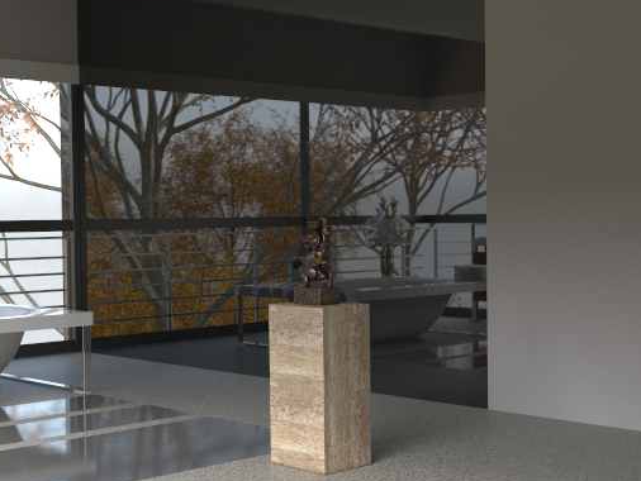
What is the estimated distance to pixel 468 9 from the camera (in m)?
6.31

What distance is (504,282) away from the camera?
618 centimetres

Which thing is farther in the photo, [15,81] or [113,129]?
[15,81]

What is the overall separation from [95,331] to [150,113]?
186 centimetres

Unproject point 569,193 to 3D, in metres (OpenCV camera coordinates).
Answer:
(1.27, -0.24, 5.89)

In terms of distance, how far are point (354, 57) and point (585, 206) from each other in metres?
1.83

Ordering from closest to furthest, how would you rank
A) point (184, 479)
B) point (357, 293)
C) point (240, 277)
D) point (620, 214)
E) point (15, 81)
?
point (184, 479) < point (620, 214) < point (357, 293) < point (240, 277) < point (15, 81)

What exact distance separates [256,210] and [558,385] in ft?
8.18

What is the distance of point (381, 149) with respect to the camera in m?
6.77

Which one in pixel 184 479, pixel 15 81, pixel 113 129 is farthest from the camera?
pixel 15 81

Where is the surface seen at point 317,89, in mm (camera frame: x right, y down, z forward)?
(-23, -956, 7127)

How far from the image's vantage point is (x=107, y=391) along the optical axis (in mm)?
6935

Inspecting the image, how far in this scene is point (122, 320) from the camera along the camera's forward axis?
8.67 metres

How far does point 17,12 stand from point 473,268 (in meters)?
4.39

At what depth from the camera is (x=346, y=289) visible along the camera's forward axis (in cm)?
699

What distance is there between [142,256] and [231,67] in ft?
5.53

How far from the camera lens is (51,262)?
10.9 meters

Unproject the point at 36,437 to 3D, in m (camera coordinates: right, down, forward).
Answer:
(-1.41, 0.98, 5.47)

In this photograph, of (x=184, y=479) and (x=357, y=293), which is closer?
(x=184, y=479)

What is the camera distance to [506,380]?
6185mm

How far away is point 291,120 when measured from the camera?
7296 millimetres

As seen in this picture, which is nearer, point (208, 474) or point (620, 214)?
point (208, 474)

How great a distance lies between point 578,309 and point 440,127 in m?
1.32
